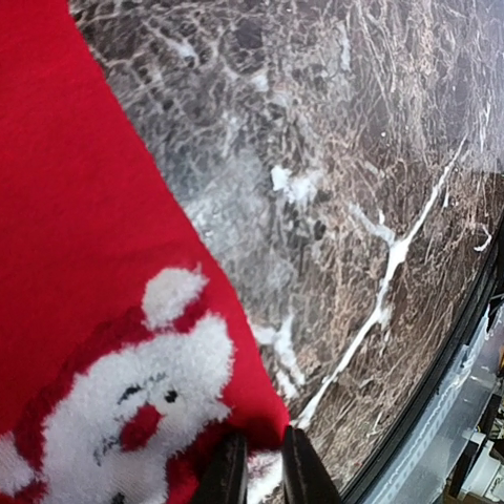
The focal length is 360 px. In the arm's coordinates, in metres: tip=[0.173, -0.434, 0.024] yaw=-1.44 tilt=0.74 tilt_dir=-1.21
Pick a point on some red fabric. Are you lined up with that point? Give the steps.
Red fabric: pixel (35, 210)
Going straight down, the gripper lands at: (254, 434)
Gap right in the picture: about -0.043 m
Gap up in the picture: about 0.068 m
Picture right, in the arm's axes = (cos(yaw), sin(yaw)) = (cos(-1.44), sin(-1.44)) = (0.130, -0.991)
Picture up, in the arm's axes = (-sin(yaw), cos(yaw)) = (0.991, 0.130)
Move = gap right * picture right + gap up * picture up = -0.043 * (0.130, -0.991) + 0.068 * (0.991, 0.130) = (0.062, 0.051) m
New position = tip + move = (0.173, -0.434) + (0.062, 0.051) = (0.235, -0.383) m
Distance to move = sqrt(0.062^2 + 0.051^2) = 0.080 m
Lined up (within 0.02 m)? 0.080 >= 0.02, so no
